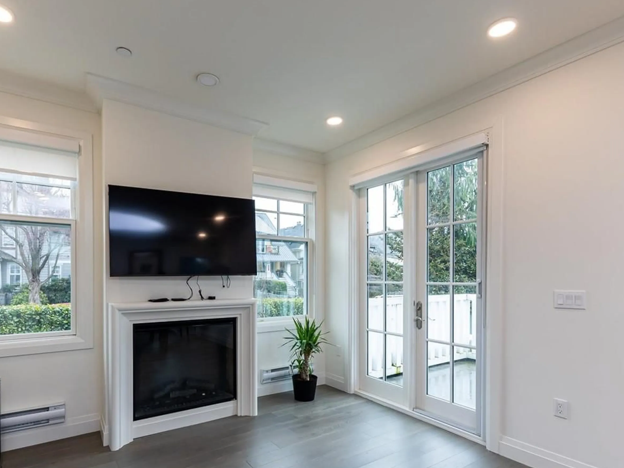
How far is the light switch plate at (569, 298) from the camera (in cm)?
229.1
